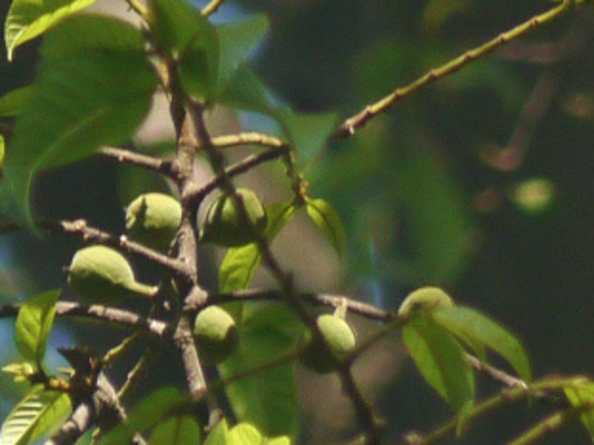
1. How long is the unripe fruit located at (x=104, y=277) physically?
I'd put the unripe fruit located at (x=104, y=277) at 1.2 inches.
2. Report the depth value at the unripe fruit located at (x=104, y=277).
It's 29.6 inches away.
